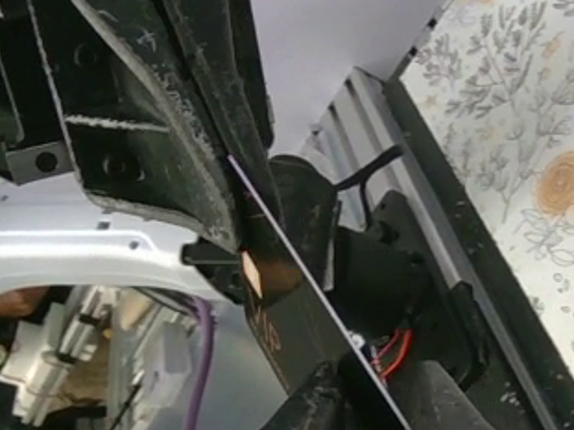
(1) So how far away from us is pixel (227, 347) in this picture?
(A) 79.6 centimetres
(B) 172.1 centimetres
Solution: A
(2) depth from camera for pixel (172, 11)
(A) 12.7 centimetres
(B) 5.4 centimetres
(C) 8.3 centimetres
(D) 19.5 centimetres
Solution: D
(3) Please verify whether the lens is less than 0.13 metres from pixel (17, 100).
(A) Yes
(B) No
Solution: B
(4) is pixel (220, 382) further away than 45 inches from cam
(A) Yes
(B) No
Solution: B
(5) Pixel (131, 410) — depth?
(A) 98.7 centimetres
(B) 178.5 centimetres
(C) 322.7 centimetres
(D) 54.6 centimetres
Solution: A
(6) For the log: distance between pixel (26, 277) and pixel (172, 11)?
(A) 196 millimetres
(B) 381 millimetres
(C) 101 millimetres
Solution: B
